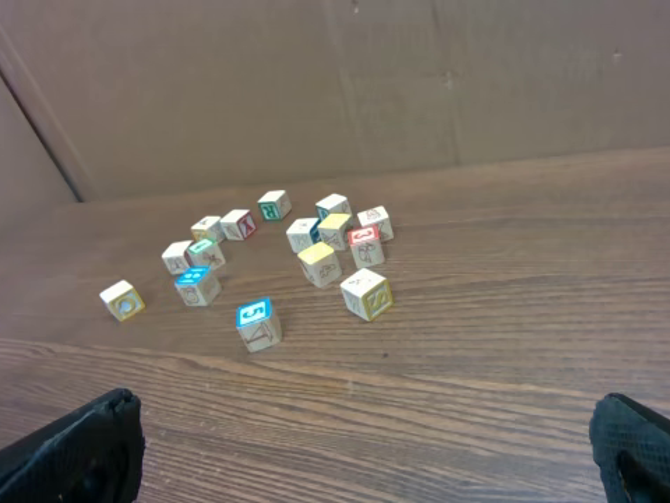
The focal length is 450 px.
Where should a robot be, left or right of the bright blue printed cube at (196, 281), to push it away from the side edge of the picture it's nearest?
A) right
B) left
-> B
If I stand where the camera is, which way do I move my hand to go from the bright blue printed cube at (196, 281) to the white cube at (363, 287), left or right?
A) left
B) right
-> B
